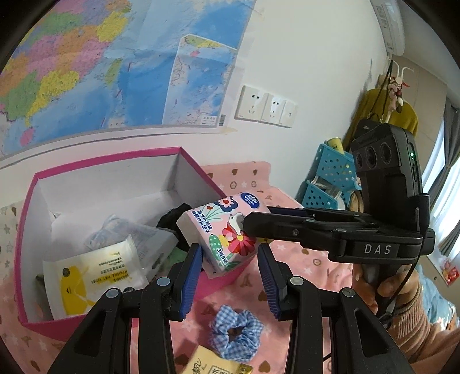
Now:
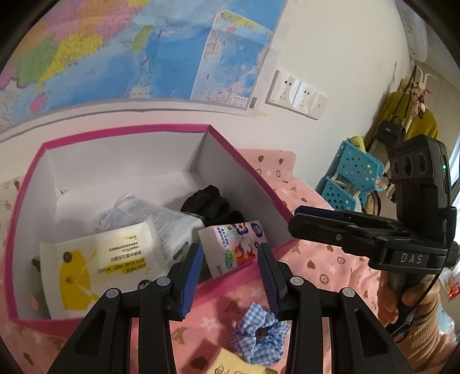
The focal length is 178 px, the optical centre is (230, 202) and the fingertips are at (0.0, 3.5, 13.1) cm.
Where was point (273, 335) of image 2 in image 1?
[246, 334]
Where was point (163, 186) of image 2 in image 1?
[143, 206]
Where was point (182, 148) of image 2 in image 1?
[158, 170]
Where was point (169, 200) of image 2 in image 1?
[148, 218]
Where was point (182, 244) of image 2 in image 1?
[158, 256]
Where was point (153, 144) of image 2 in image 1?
[131, 169]
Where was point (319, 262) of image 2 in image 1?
[294, 265]
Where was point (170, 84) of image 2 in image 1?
[143, 112]
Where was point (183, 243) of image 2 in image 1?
[159, 254]
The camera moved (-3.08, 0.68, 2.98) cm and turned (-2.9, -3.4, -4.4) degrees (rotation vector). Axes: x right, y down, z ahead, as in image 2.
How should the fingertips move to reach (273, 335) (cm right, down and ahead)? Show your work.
Match in image 1: (246, 334)
Lens distortion: too large to triangulate
Depth ~ 16.0 cm
Right of the camera ~ 5.0 cm
Down from the camera ~ 15.5 cm
From the fingertips = (right, down, depth) - fingertips = (5.0, 15.5, 16.0) - (0.0, 3.5, 13.1) = (5.0, 12.0, 2.9) cm
Between the fingers? no
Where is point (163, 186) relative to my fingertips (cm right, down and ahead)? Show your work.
Match in image 1: (143, 206)
Lens distortion: small
Without the rotation = (143, 206) rotated by (2.9, 3.4, 4.4) degrees = (156, 191)
Shift in x = 156 - 163 = -7 px, too small to triangulate
Depth ~ 30.1 cm
Right of the camera ~ -12.0 cm
Down from the camera ~ -2.9 cm
From the fingertips = (right, down, depth) - fingertips = (-12.0, -2.9, 30.1) - (0.0, 3.5, 13.1) = (-12.0, -6.4, 17.0) cm
Between the fingers? no
